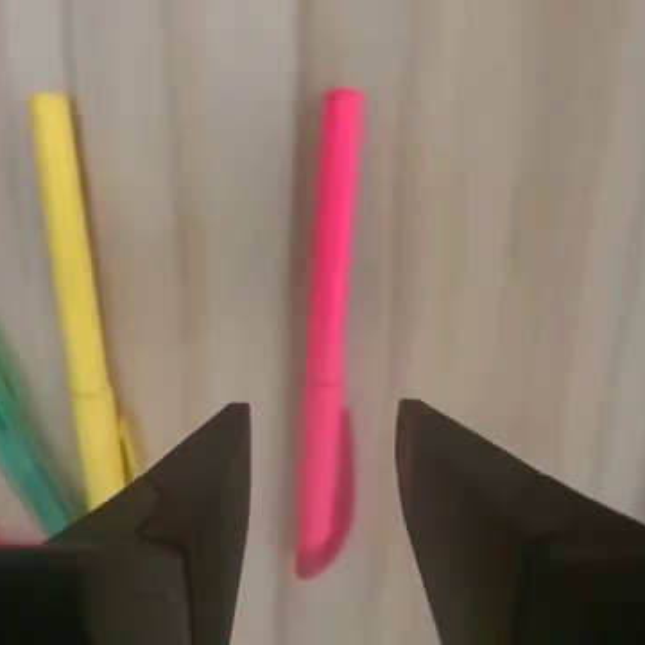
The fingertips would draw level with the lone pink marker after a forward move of 2.1 inches.
